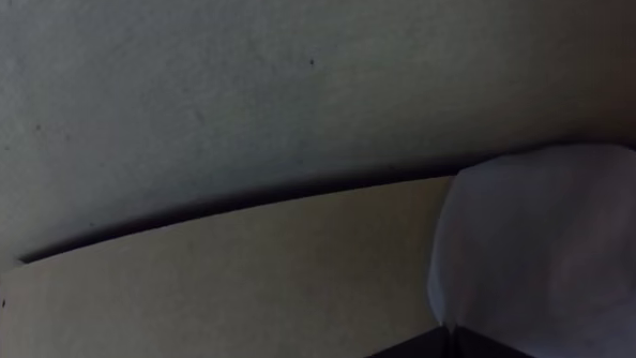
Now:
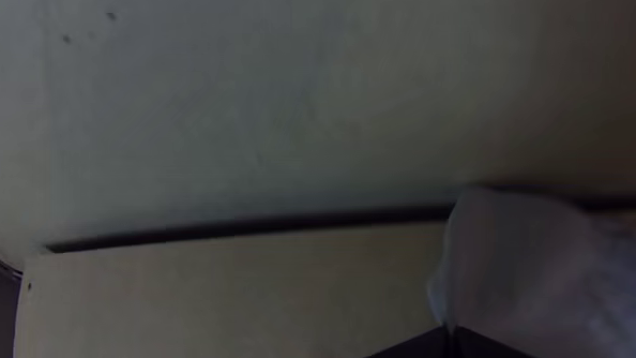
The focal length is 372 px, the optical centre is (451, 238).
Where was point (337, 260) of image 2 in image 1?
[291, 237]
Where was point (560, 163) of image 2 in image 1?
[570, 92]
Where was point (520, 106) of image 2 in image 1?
[511, 9]
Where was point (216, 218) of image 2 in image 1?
[164, 203]
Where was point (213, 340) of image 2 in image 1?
[156, 347]
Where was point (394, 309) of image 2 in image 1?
[364, 294]
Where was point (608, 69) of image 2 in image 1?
out of view
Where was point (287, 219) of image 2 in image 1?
[240, 194]
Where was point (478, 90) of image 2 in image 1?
out of view
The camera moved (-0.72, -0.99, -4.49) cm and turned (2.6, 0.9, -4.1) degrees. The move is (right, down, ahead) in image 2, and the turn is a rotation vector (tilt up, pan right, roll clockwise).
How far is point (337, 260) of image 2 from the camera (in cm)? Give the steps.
In image 1: (291, 237)
Lens distortion: too large to triangulate
Depth by eye ≈ 17.5 cm
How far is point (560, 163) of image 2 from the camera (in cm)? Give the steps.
In image 1: (570, 92)
Lens distortion: too large to triangulate
Depth by eye ≈ 18.1 cm
